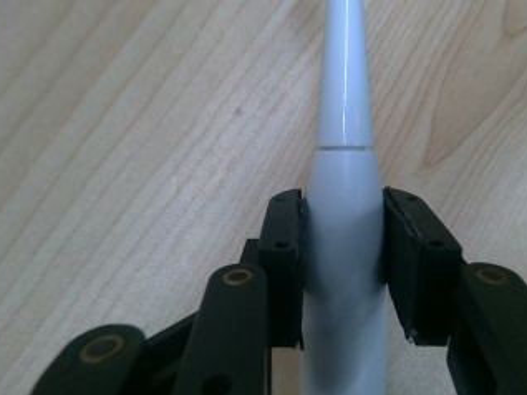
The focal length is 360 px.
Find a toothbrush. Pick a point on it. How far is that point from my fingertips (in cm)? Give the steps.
Where the fingertips would meet: pixel (335, 223), depth ≈ 11.4 cm
Toothbrush: pixel (345, 319), depth ≈ 9.0 cm
Ahead = object depth - fingertip depth = 9.0 - 11.4 = -2.4 cm
Right of the fingertips ≈ 0.1 cm
Down from the fingertips ≈ 2.3 cm
Straight-line distance = √(ahead² + right² + down²) = √((-2.4)² + 0.1² + 2.3²) = 3.3 cm
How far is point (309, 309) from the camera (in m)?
0.093
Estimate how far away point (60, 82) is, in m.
0.120
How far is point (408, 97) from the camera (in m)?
0.127
